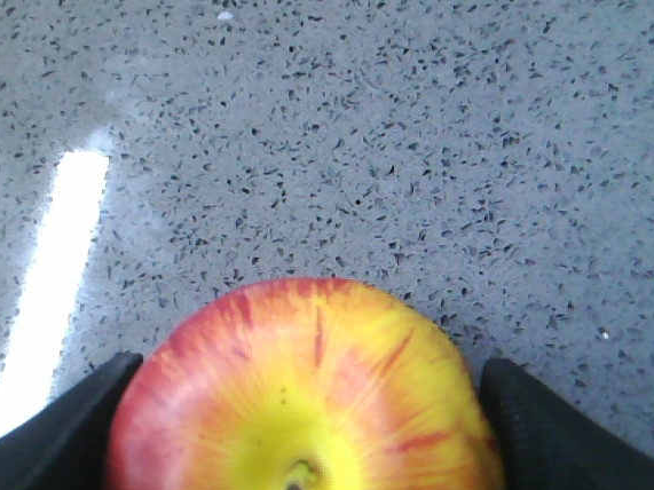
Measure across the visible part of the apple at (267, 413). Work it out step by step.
Actual size ≈ 5.9 cm
Endpoints: (116, 413), (481, 413)
Size in pixels = 481 - 116 = 365 px
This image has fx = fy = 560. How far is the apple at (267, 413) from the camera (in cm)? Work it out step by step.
Depth = focal length × actual size / size in pixels = 560 × 5.9 / 365 = 9.1 cm
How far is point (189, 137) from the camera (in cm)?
16.9
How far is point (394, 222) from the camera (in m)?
0.162
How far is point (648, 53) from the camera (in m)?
0.170
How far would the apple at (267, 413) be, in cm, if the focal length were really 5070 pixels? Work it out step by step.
Depth = focal length × actual size / size in pixels = 5070 × 5.9 / 365 = 82.0 cm
